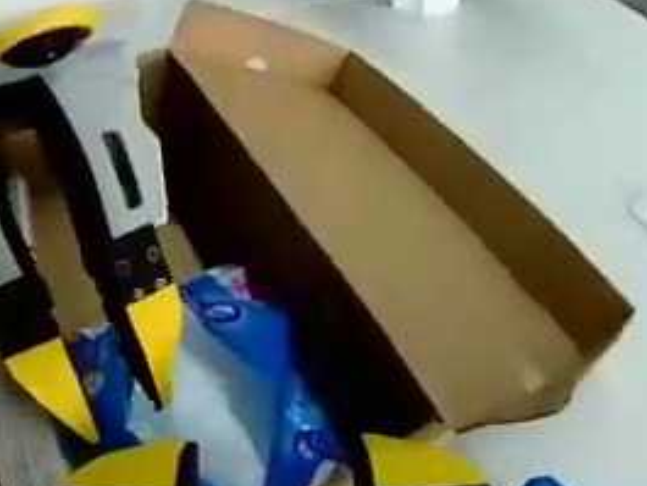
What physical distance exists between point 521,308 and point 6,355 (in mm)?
242

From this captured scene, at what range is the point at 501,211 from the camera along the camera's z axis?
0.306m

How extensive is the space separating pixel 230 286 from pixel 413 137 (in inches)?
7.25

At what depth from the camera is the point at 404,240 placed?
25.3 cm

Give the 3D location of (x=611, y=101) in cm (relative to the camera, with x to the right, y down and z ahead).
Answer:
(33.3, -15.5, 50.7)

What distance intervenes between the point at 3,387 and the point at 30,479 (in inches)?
1.71

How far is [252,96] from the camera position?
0.316m

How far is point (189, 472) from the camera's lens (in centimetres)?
9.7

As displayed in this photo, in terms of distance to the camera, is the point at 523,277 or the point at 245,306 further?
the point at 523,277

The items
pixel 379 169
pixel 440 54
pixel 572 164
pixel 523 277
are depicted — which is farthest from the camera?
pixel 440 54

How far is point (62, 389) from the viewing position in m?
0.150

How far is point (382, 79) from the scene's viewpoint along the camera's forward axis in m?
0.379

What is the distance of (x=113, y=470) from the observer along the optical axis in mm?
90

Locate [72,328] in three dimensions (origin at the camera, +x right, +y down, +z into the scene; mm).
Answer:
(-142, 50, 265)

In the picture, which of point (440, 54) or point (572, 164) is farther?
point (440, 54)

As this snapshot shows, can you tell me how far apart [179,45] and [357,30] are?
30.2 cm

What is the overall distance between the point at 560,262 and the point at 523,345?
0.236ft

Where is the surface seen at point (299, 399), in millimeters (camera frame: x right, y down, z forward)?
(-9, 63, 200)

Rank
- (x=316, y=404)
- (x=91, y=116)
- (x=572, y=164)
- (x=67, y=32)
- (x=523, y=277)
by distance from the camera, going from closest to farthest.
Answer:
(x=67, y=32), (x=91, y=116), (x=316, y=404), (x=523, y=277), (x=572, y=164)

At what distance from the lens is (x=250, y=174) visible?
0.248m

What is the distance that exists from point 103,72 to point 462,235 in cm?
22.8

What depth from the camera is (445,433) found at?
0.511 feet

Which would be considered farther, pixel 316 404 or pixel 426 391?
pixel 316 404
